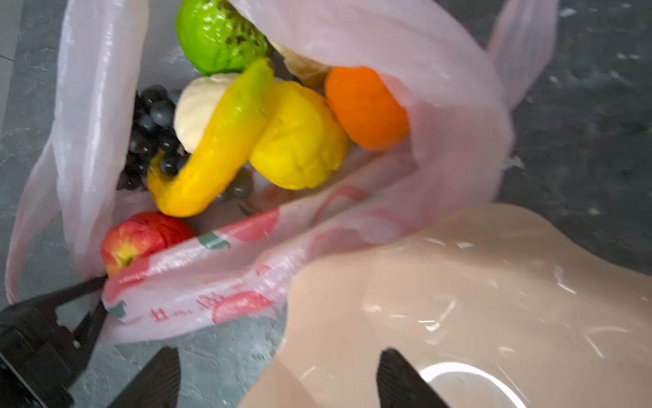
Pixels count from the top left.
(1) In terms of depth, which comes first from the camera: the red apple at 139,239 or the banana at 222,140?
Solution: banana
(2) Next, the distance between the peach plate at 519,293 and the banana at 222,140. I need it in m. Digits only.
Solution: 0.168
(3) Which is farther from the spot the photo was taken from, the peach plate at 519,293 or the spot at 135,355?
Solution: spot at 135,355
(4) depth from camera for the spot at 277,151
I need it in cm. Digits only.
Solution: 17.8
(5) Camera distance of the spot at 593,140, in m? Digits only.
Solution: 0.201
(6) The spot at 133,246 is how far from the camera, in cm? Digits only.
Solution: 20.8
